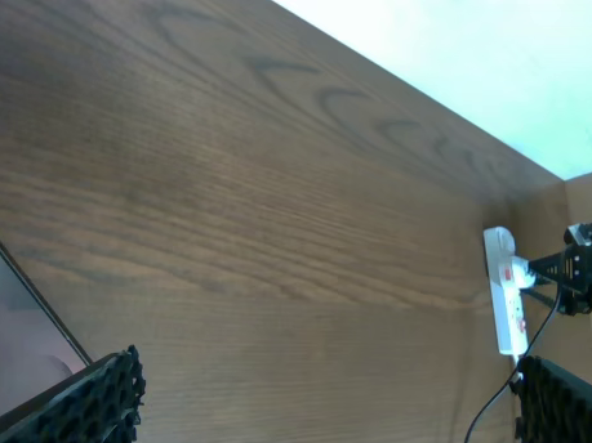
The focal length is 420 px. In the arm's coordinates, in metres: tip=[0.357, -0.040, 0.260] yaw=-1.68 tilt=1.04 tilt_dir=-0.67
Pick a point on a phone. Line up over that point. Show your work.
Phone: pixel (4, 352)
Where the gripper would land: (71, 382)
Offset right in the picture ≈ -0.041 m
Offset up in the picture ≈ 0.017 m
Picture right, in the arm's axes = (cos(yaw), sin(yaw)) = (cos(-1.68), sin(-1.68)) = (-0.109, -0.994)
Picture up, in the arm's axes = (-sin(yaw), cos(yaw)) = (0.994, -0.109)
Move = offset right × picture right + offset up × picture up = -0.041 × (-0.109, -0.994) + 0.017 × (0.994, -0.109) = (0.021, 0.039) m
New position = tip + move = (0.357, -0.040) + (0.021, 0.039) = (0.378, -0.001) m
Length of the move = √(0.021² + 0.039²) = 0.044 m
Lined up to begin with (within 0.02 m)? 0.044 ≥ 0.02, so no
